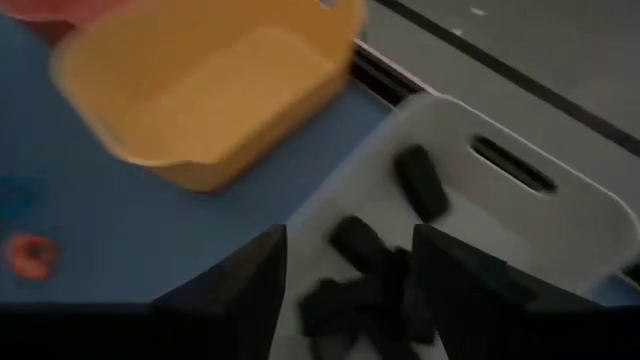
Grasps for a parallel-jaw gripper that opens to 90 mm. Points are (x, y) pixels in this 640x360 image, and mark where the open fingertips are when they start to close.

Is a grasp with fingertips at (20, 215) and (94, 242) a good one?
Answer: No

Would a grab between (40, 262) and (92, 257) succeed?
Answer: No

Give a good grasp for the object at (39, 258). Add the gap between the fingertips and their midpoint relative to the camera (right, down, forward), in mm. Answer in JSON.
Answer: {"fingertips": [[26, 295], [43, 222]], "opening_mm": 56, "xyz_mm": [-220, 58, 246]}

